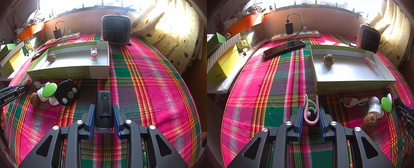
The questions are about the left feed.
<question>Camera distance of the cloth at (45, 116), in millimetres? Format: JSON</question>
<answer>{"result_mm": 115}</answer>
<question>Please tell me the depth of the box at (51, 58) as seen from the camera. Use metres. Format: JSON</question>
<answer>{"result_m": 0.213}</answer>
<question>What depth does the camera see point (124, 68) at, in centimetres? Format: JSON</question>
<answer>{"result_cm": 19.5}</answer>
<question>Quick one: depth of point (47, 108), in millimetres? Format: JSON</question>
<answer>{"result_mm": 125}</answer>
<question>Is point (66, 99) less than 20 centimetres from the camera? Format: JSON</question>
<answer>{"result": true}</answer>
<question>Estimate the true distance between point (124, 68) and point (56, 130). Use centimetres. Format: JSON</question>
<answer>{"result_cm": 19.2}</answer>
